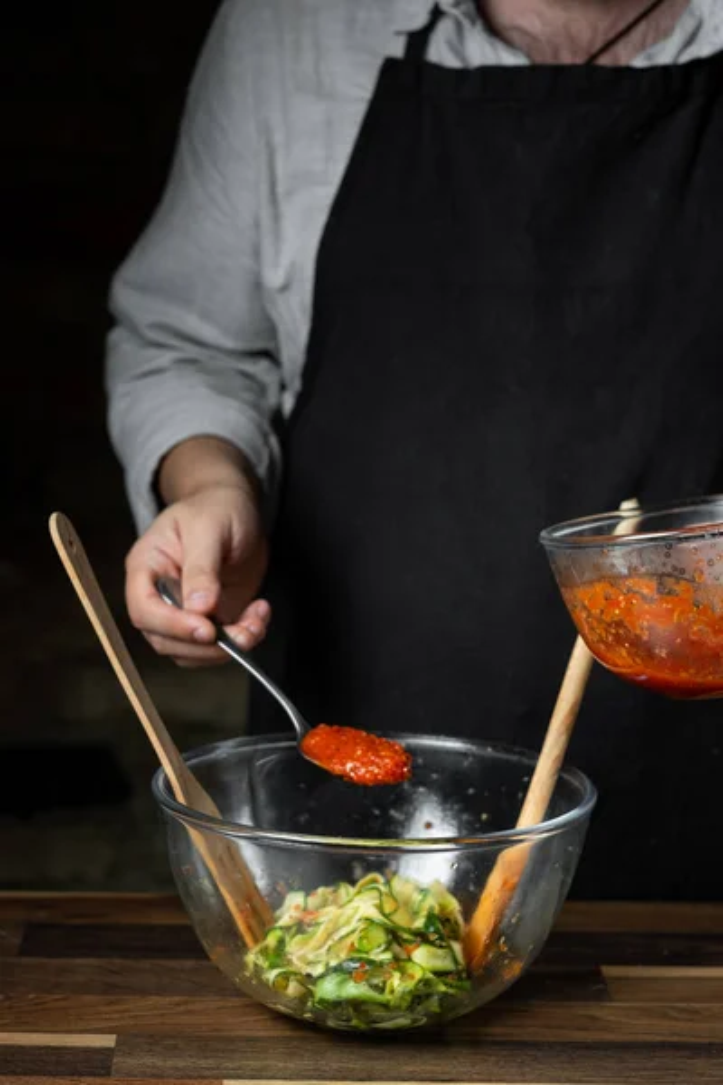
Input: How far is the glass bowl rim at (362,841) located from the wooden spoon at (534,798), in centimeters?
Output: 14cm
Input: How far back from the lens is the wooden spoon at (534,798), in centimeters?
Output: 130cm
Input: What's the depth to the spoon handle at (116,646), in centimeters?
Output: 129cm
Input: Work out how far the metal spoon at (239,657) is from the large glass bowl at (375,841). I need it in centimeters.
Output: 20cm
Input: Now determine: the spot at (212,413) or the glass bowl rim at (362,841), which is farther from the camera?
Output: The spot at (212,413)
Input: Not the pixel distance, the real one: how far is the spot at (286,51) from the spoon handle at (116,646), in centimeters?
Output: 57cm
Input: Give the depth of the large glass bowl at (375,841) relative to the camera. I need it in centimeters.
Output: 120cm
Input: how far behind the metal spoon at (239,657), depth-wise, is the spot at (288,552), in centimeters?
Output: 35cm
